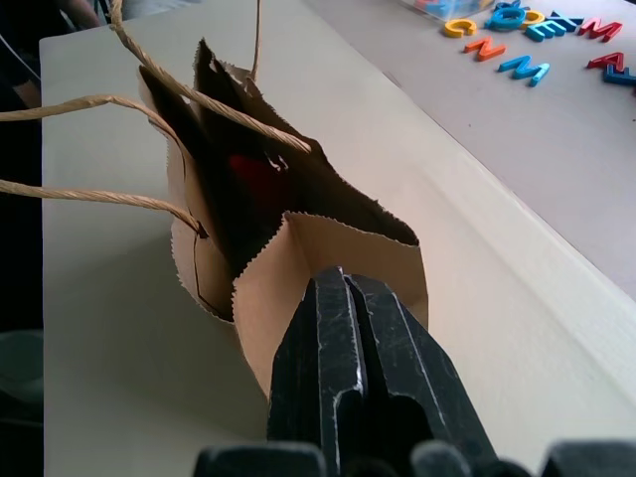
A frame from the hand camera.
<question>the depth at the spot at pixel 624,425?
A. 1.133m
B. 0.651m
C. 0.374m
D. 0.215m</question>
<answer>D.</answer>
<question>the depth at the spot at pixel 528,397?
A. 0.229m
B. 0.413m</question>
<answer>A.</answer>
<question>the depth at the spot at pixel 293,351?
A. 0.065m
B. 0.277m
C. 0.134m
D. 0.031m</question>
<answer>A.</answer>
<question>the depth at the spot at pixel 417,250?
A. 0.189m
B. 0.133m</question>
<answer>B.</answer>
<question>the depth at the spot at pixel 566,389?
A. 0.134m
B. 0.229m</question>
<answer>B.</answer>
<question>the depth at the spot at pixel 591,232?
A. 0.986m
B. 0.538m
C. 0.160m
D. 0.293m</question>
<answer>D.</answer>
